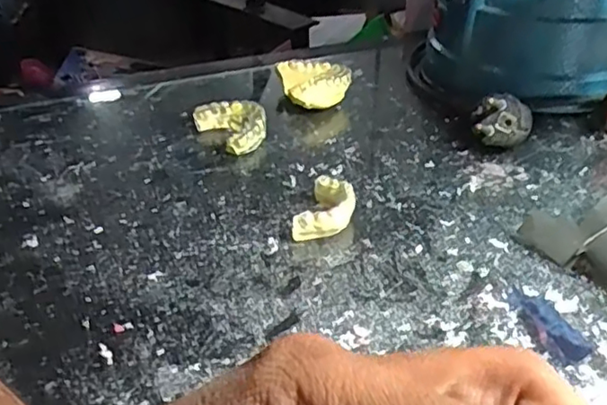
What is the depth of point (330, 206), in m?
0.348
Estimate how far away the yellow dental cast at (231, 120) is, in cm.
44.0
